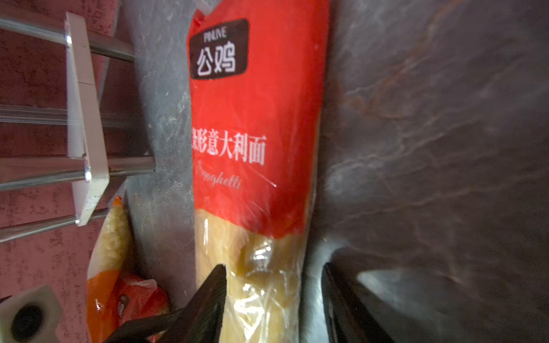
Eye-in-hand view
| distance camera to the point at column 58, row 192 | 57.6 centimeters |
| distance camera to the point at column 322, row 188 | 9.4 centimeters |
| distance camera to the point at column 371, row 287 | 8.3 centimeters |
| distance camera to the point at column 212, row 134 | 10.0 centimeters |
